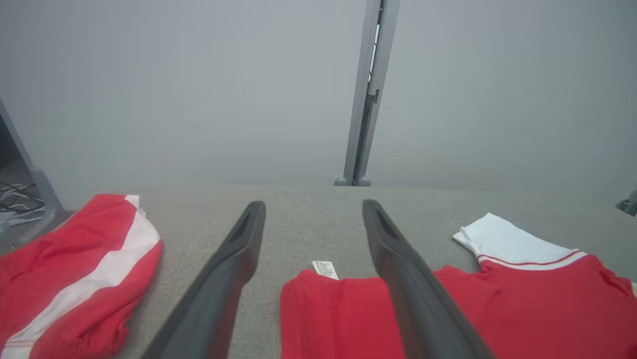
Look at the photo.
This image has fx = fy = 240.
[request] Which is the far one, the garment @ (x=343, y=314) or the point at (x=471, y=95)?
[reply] the point at (x=471, y=95)
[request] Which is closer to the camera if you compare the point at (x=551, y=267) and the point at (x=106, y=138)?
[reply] the point at (x=551, y=267)
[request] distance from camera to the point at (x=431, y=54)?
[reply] 23.4 inches
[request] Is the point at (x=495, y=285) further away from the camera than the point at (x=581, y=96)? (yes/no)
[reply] no
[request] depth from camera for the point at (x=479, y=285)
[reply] 9.7 inches
